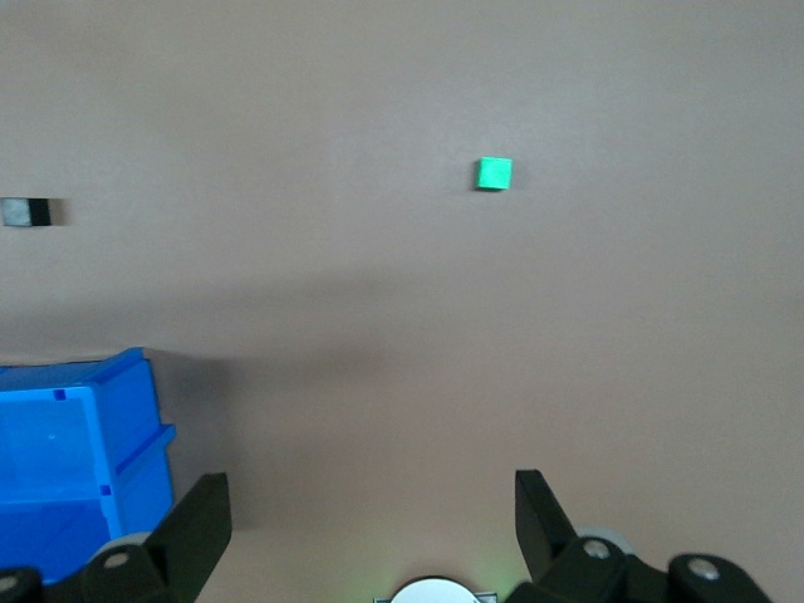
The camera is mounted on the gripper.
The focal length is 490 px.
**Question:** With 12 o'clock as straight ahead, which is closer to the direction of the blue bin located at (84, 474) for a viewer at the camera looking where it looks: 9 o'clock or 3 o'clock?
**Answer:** 9 o'clock

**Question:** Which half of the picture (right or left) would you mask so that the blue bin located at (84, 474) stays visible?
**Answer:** Right

